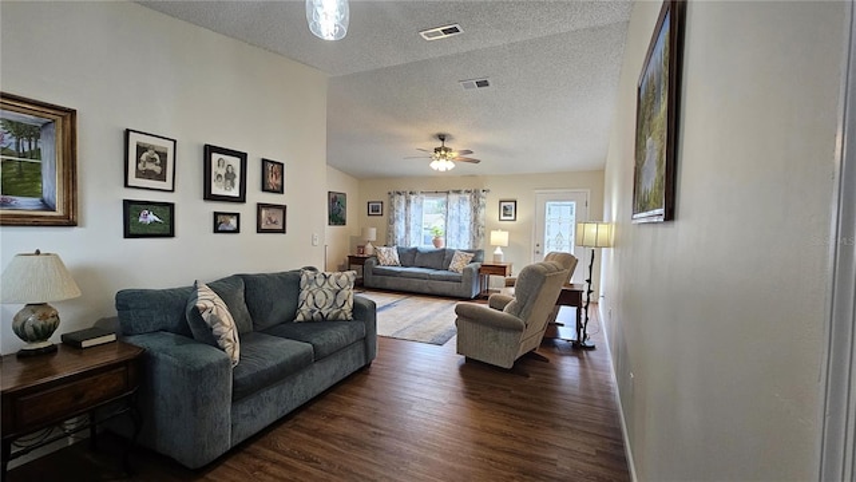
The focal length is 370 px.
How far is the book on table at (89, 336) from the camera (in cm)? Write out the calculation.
Edge pixels: (62, 343), (115, 332)
Real size ≈ 29.1 cm
Apparent size = √((115 - 62)² + (343 - 332)²) = 54 px
Depth = focal length × real size / apparent size = 370 × 29.1 / 54 = 199.4 cm
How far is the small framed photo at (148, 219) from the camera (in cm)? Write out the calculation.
Edge pixels: (123, 219), (175, 219)
Real size ≈ 35.2 cm
Apparent size = 175 - 123 = 52 px
Depth = focal length × real size / apparent size = 370 × 35.2 / 52 = 250.5 cm
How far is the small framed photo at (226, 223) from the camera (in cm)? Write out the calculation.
Edge pixels: (213, 222), (240, 222)
Real size ≈ 22.2 cm
Apparent size = 240 - 213 = 27 px
Depth = focal length × real size / apparent size = 370 × 22.2 / 27 = 304.2 cm
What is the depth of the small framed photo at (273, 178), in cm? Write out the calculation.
Edge pixels: (273, 160), (272, 193)
Real size ≈ 30.7 cm
Apparent size = √((273 - 272)² + (193 - 160)²) = 33 px
Depth = focal length × real size / apparent size = 370 × 30.7 / 33 = 344.2 cm
